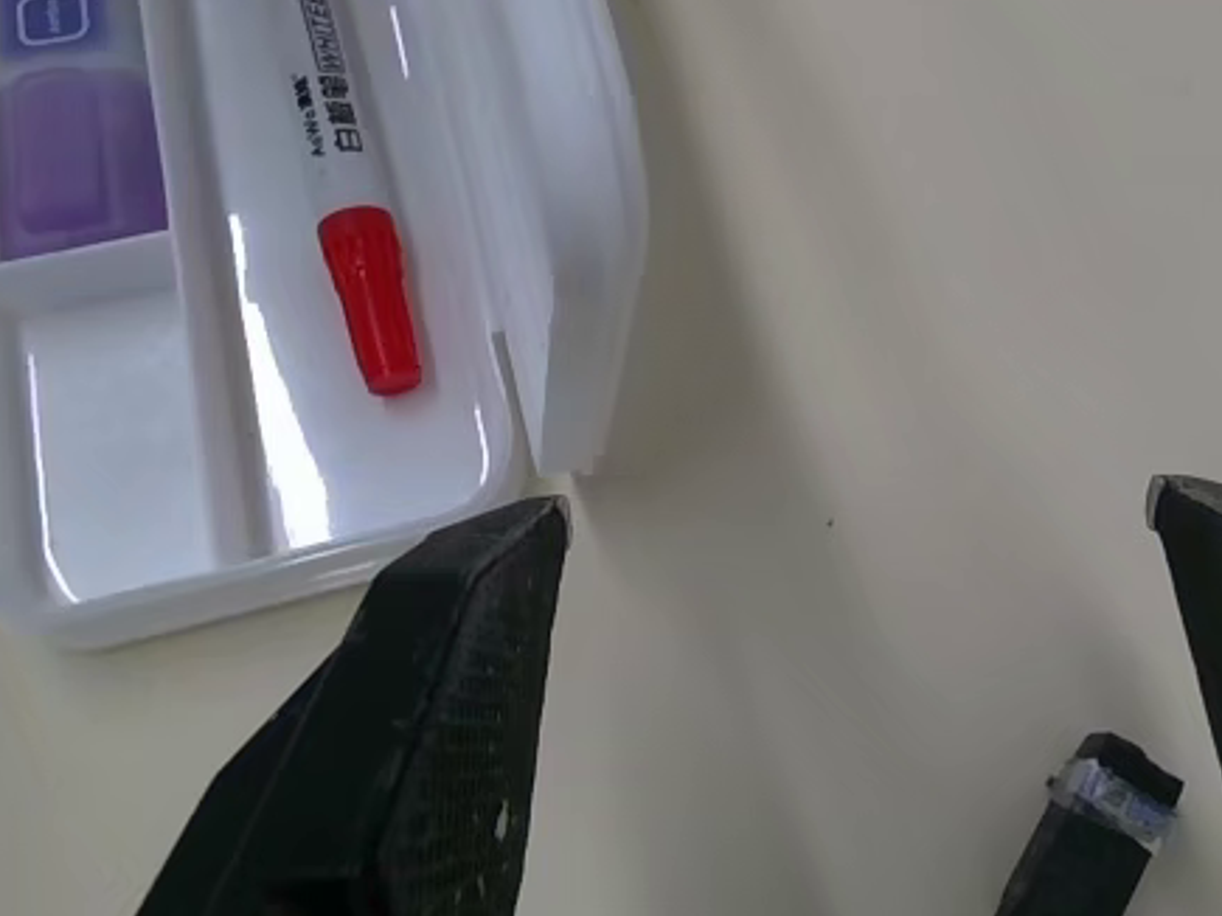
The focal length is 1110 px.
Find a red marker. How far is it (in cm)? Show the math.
Pixel: (344, 172)
Opposite edges: (290, 108), (358, 91)
Apparent size = sqrt((358 - 290)^2 + (108 - 91)^2) = 70 px
Real size: about 1.2 cm
Distance = focal length * real size / apparent size = 1110 * 1.2 / 70 = 19.0 cm
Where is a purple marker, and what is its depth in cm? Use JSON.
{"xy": [77, 150], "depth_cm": 18.8}
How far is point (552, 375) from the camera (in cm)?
12.8
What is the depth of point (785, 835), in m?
0.180
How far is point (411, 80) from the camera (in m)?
0.212
